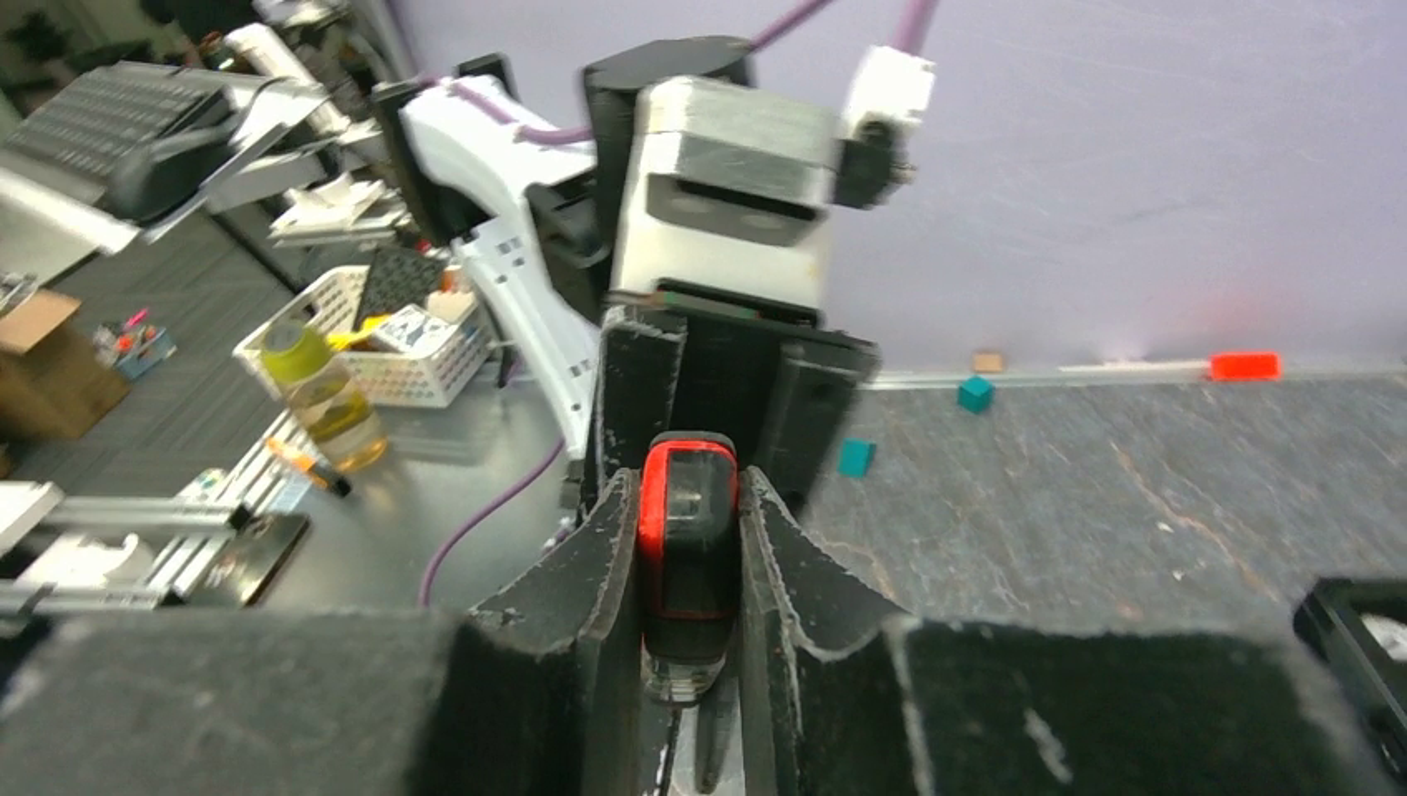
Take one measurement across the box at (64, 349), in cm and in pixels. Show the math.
Physical size ≈ 49.7 cm
Opposite edges: (64, 296), (64, 438)
Size in the image = 438 - 296 = 142 px
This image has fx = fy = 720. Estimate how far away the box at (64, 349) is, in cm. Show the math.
Distance from the camera = focal length · physical size / size in the image = 720 · 49.7 / 142 = 252.0 cm
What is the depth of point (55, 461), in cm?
236.5
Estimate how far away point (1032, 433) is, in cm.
69.1
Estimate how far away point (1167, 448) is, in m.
0.651
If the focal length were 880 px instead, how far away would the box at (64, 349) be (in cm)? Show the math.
Distance from the camera = focal length · physical size / size in the image = 880 · 49.7 / 142 = 308.0 cm
